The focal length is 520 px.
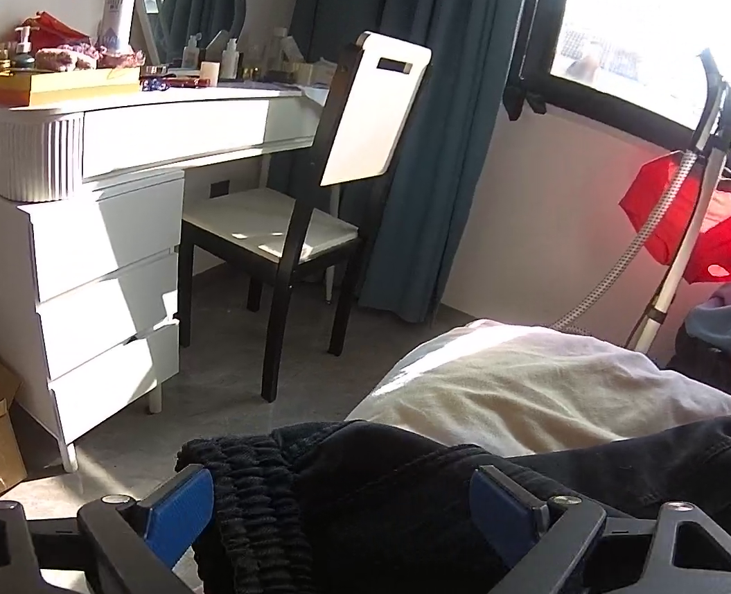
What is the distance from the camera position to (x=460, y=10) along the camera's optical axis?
144.9cm

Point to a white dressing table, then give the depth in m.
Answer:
[109,143], 0.783 m

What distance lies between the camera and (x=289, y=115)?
1.254 metres

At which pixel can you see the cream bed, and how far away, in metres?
(512, 380), 0.451 metres

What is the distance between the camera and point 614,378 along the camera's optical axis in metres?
0.467

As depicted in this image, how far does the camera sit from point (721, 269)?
1138 mm

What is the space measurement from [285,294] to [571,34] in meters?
1.320

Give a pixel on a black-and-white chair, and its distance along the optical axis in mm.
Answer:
(310,199), 1116 mm

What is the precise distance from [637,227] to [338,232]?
834 mm

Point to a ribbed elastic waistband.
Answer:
(262, 511)

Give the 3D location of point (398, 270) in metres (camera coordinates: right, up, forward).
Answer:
(0.113, 0.092, 1.796)

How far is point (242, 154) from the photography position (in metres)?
1.160

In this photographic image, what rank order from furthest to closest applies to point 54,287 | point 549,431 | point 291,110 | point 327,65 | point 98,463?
point 327,65
point 291,110
point 98,463
point 54,287
point 549,431

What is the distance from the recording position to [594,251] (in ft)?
5.188

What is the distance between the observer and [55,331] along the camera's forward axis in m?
0.831

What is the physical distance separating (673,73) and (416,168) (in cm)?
98.4

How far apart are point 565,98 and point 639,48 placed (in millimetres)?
351

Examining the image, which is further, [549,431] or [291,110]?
[291,110]

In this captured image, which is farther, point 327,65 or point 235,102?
point 327,65

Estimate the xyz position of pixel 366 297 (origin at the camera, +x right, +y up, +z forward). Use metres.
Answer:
(0.003, 0.000, 1.837)

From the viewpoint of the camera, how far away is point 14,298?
0.797 metres
